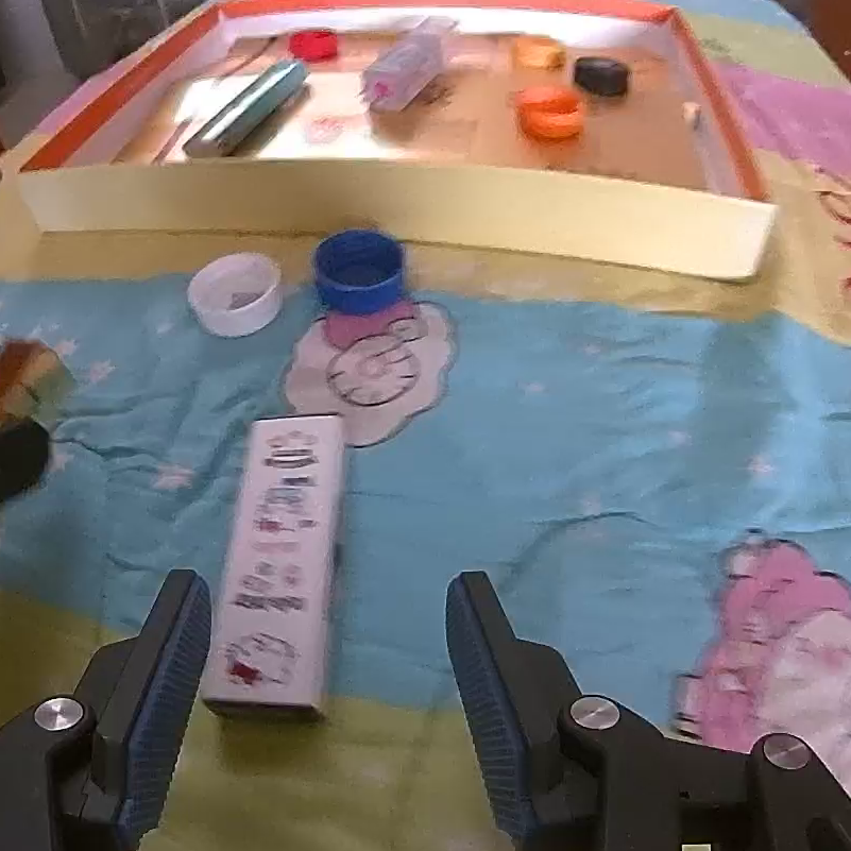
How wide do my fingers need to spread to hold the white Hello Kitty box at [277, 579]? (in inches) 1.0 inches.
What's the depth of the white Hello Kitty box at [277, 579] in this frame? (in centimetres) 14.3 centimetres.
